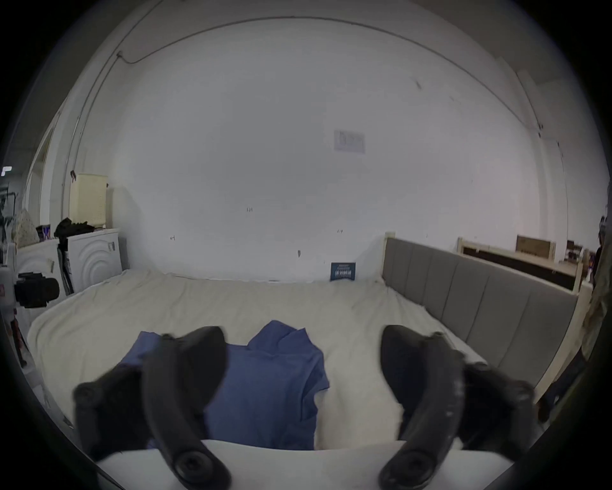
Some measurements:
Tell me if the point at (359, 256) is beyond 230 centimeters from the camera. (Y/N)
N
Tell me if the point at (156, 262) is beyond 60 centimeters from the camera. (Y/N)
Y
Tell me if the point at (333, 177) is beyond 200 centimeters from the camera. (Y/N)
N
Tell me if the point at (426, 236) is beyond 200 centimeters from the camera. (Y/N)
N
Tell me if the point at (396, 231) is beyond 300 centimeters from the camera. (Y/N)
N
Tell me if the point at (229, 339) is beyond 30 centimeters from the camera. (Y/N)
Y
